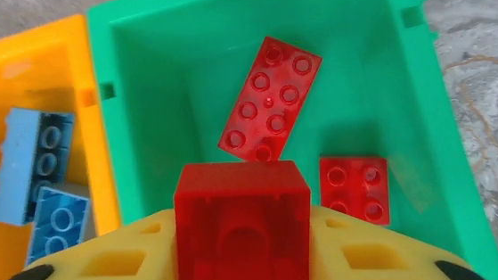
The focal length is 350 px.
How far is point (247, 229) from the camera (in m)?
0.074
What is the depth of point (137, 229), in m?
0.079
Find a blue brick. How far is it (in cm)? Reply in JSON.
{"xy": [36, 144], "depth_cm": 19.3}
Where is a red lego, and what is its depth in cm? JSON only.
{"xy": [280, 79], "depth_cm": 17.6}
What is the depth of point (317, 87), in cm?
19.1
